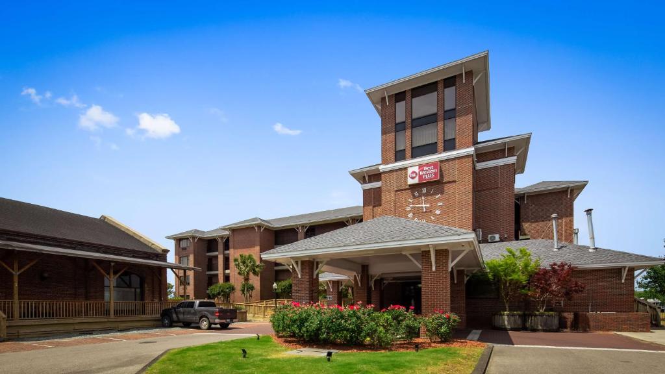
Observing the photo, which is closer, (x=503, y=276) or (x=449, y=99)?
(x=503, y=276)

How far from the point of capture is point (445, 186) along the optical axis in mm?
31188

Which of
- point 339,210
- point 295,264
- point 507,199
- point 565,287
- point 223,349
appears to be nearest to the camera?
point 223,349

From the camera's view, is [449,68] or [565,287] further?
[449,68]

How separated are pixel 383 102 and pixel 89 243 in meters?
24.5

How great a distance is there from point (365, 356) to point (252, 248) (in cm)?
4647

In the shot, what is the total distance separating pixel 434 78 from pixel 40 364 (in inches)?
1179

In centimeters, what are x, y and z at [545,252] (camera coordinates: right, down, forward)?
(1327, 411, 2561)

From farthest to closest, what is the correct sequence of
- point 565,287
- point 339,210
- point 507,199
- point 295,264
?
point 339,210
point 507,199
point 565,287
point 295,264

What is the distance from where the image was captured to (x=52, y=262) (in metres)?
23.1

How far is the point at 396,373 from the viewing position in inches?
349

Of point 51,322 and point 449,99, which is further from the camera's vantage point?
point 449,99

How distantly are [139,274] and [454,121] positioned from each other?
83.9 ft

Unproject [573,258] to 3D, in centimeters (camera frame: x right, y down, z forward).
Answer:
(1394, 411, 2372)

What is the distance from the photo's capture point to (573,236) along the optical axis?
105 ft

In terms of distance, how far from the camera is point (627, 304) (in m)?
21.7

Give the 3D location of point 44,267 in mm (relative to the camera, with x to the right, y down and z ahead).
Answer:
(-15982, 4450, 22781)

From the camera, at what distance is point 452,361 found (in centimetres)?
1019

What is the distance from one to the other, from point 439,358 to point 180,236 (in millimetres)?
58469

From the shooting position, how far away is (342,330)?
42.3 ft

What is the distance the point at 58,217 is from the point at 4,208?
11.5 feet

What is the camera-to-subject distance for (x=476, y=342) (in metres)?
14.2

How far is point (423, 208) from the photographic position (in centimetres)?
3166
